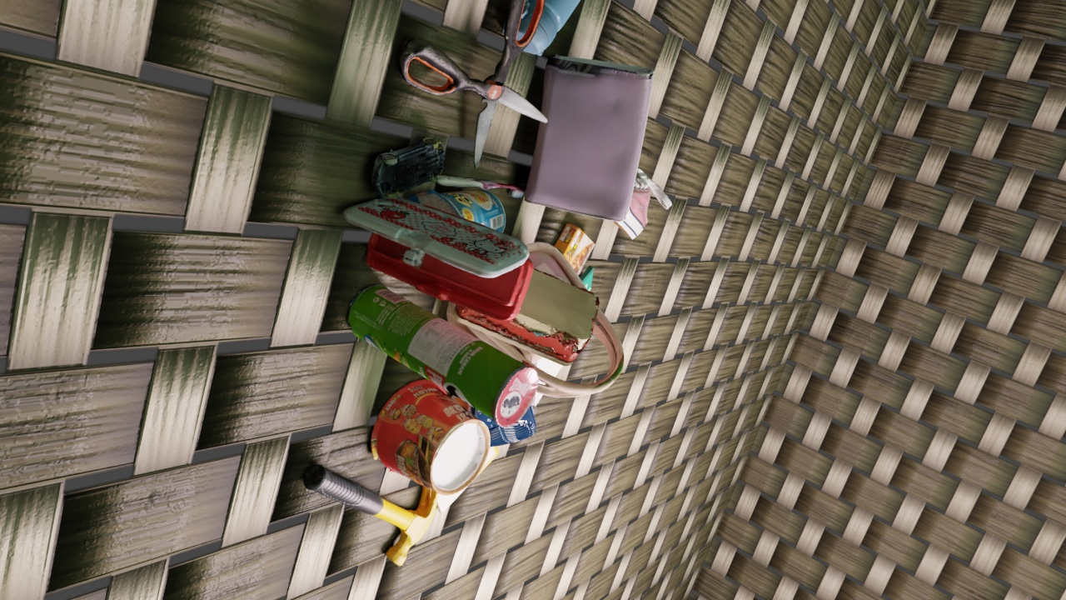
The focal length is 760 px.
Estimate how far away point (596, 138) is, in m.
0.974
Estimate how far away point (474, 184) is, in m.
0.981
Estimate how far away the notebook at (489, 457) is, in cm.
119.1
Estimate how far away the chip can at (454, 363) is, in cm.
85.7
